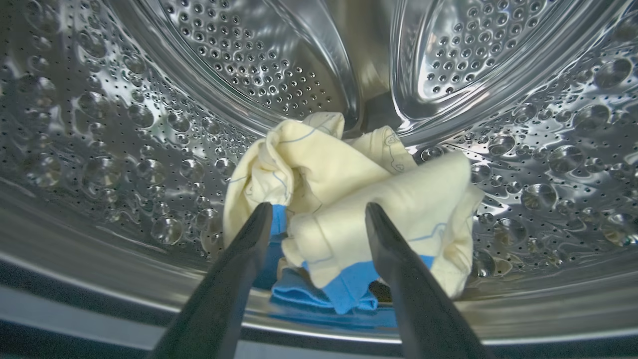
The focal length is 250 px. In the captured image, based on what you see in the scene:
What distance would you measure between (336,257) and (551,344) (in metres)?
0.114

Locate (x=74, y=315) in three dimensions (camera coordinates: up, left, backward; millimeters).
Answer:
(-59, 101, -94)

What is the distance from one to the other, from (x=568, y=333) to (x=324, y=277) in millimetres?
124

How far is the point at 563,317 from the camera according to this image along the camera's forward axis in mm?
118

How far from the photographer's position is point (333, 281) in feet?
0.446

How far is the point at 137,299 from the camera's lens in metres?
0.113

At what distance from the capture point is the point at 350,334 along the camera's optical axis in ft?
0.464

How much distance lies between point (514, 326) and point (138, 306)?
192 mm

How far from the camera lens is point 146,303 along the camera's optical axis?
4.51 inches

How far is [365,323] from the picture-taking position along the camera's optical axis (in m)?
0.146

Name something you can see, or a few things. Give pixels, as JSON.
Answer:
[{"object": "washing machine", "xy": [99, 149]}]

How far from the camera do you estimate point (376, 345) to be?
0.139m

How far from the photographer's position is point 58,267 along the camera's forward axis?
0.316 ft

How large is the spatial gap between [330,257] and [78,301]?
0.365ft

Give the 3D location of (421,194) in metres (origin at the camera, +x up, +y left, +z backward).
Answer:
(-0.012, -0.054, -0.130)
